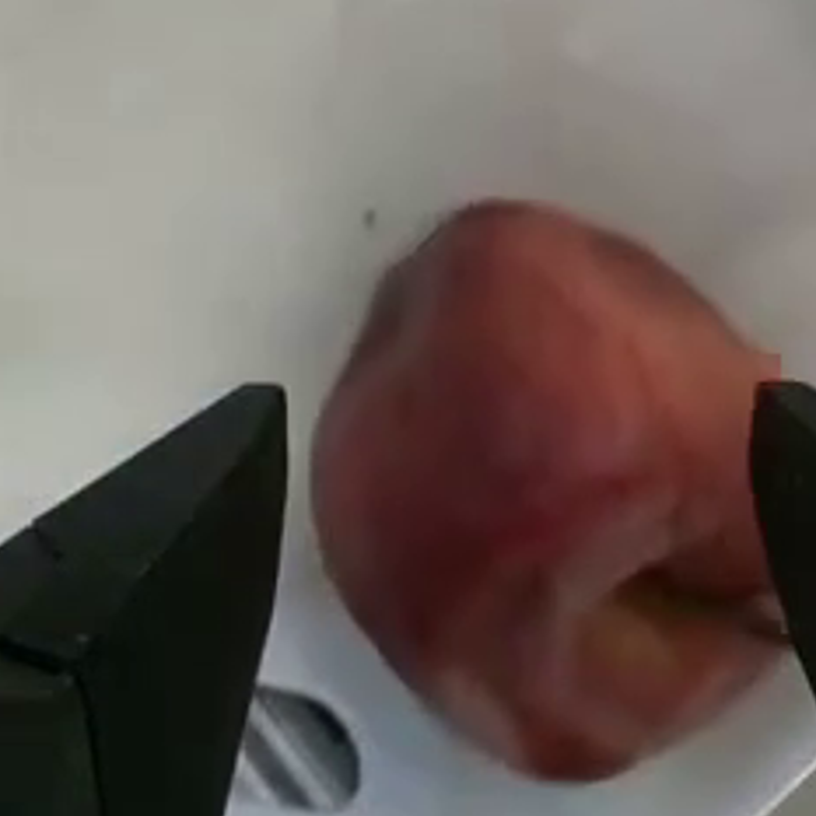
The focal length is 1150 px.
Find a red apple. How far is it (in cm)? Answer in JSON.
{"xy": [534, 513], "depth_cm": 13.4}
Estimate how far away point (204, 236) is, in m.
0.183
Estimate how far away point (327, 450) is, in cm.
15.4
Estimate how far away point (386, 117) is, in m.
0.177
